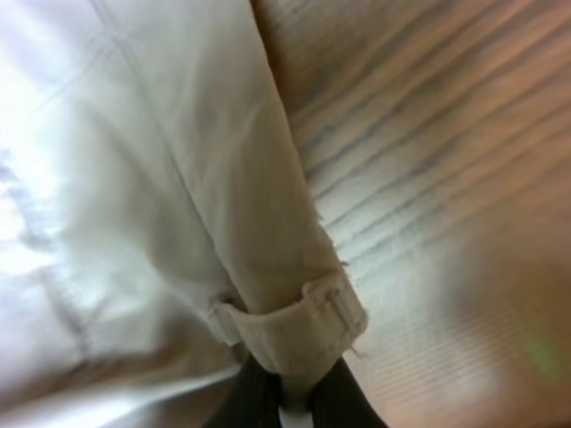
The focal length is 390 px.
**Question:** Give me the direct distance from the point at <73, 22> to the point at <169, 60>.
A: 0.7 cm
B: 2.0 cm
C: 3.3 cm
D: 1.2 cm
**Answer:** C

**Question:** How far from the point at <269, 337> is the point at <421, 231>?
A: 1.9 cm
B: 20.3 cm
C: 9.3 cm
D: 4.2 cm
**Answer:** C

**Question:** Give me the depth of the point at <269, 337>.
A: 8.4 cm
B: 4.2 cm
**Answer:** A

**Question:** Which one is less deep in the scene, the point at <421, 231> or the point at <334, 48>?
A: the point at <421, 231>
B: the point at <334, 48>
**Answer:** B

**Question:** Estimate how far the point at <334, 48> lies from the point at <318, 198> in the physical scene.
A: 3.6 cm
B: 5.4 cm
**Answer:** B

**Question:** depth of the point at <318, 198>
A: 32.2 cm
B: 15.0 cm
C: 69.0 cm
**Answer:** B

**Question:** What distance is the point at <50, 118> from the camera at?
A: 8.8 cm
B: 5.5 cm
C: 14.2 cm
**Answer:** C

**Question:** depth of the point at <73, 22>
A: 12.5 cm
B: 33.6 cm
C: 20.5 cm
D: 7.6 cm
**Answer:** A

